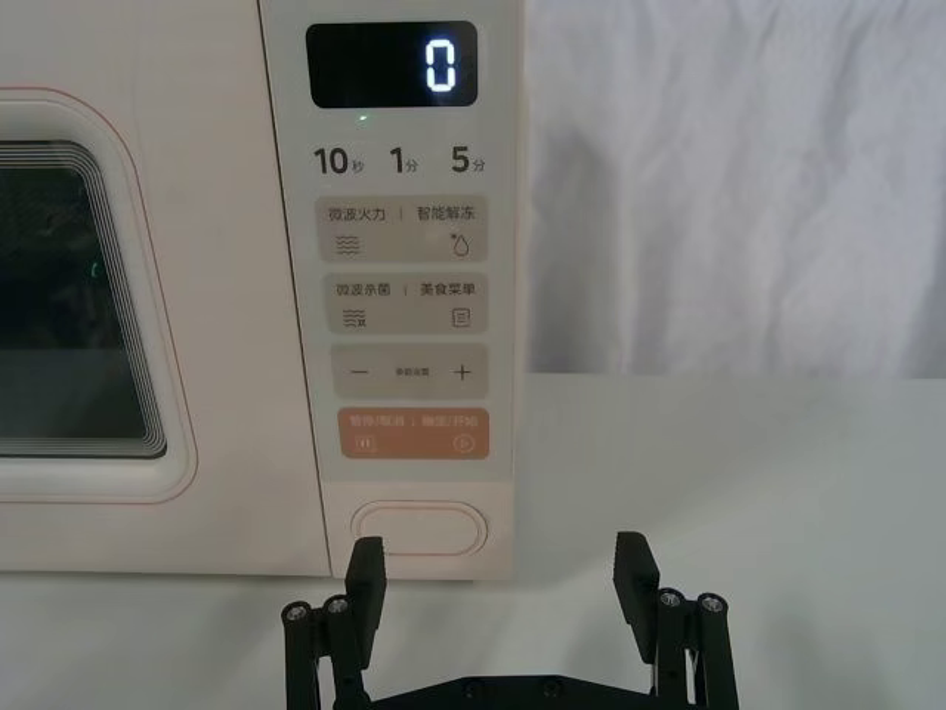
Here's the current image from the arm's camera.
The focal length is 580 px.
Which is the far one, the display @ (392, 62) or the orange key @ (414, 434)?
The orange key.
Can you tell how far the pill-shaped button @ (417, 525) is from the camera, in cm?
24.6 cm.
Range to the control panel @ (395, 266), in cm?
20.3 cm.
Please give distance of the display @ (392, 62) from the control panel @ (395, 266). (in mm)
64 mm.
